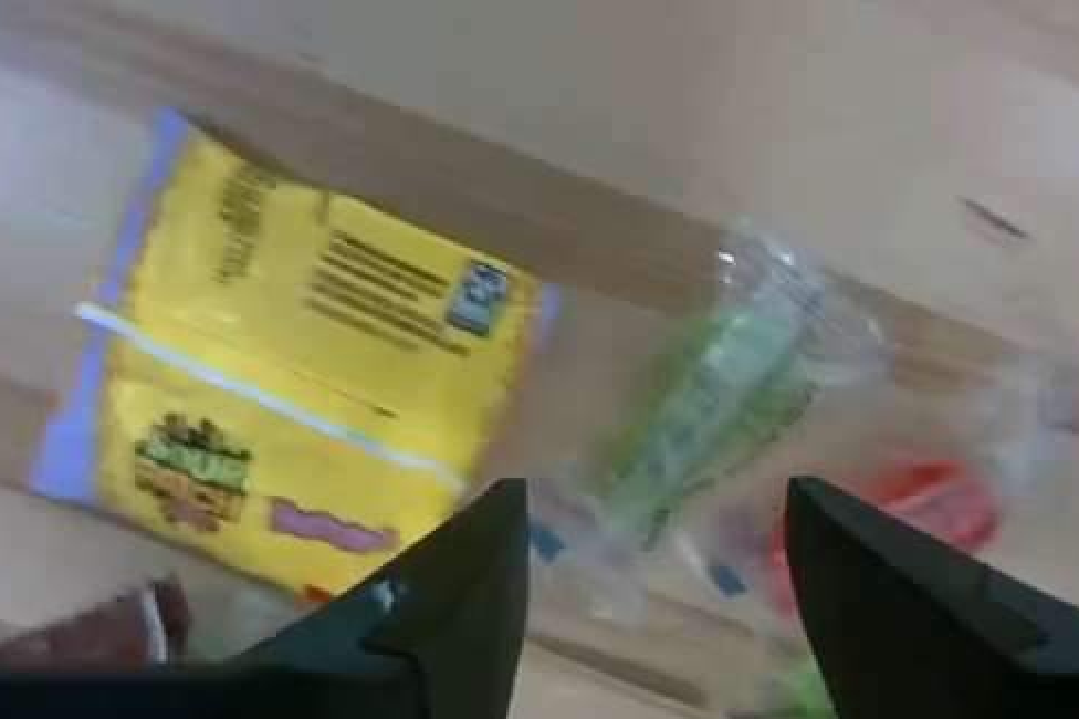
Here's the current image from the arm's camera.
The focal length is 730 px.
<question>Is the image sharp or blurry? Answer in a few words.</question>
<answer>Somewhat blurry</answer>
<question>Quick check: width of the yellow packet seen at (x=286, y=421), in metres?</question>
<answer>0.077 m</answer>
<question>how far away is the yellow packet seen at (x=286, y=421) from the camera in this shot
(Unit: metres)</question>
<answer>0.134 m</answer>
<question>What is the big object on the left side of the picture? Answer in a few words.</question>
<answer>A yellow packet with purple edges</answer>
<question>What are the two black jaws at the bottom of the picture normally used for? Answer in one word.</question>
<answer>Gripping</answer>
